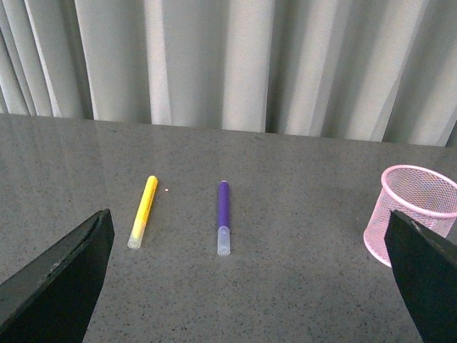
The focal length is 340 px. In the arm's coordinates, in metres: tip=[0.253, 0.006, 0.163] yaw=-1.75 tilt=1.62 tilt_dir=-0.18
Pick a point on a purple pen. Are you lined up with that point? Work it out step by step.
Purple pen: at (223, 216)
Going straight down, the gripper lands: below the picture
Error right in the picture ≈ 0.008 m
Error up in the picture ≈ 0.283 m
Picture right, in the arm's axes = (cos(yaw), sin(yaw)) = (cos(-1.75), sin(-1.75)) = (-0.178, -0.984)
Picture up, in the arm's axes = (-sin(yaw), cos(yaw)) = (0.984, -0.178)
Move = error right · picture right + error up · picture up = 0.008 · (-0.178, -0.984) + 0.283 · (0.984, -0.178) = (0.277, -0.058) m
New position = tip + move = (0.253, 0.006) + (0.277, -0.058) = (0.530, -0.052) m
Length of the move = √(0.277² + (-0.058)²) = 0.283 m
Lined up (within 0.02 m)? 0.283 ≥ 0.02, so no
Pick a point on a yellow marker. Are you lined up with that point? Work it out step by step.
Yellow marker: at (143, 211)
Going straight down, the gripper lands: below the picture
Error right in the picture ≈ -0.098 m
Error up in the picture ≈ 0.285 m
Picture right, in the arm's axes = (cos(yaw), sin(yaw)) = (cos(-1.75), sin(-1.75)) = (-0.178, -0.984)
Picture up, in the arm's axes = (-sin(yaw), cos(yaw)) = (0.984, -0.178)
Move = error right · picture right + error up · picture up = -0.098 · (-0.178, -0.984) + 0.285 · (0.984, -0.178) = (0.298, 0.046) m
New position = tip + move = (0.253, 0.006) + (0.298, 0.046) = (0.551, 0.052) m
Length of the move = √(0.298² + 0.046²) = 0.302 m
Lined up (within 0.02 m)? 0.302 ≥ 0.02, so no
